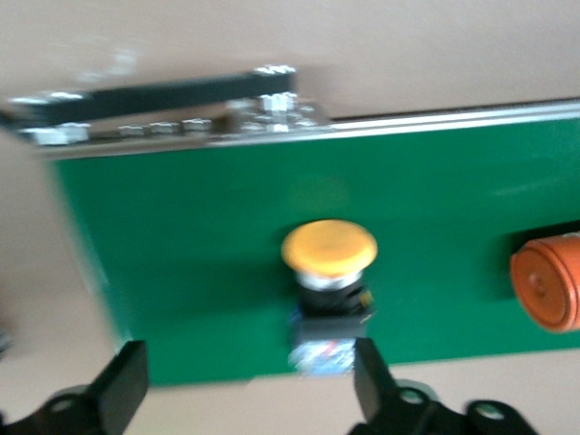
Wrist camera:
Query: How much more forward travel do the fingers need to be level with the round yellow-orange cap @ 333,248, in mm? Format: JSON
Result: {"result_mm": 17}
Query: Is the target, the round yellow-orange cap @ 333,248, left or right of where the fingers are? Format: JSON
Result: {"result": "right"}
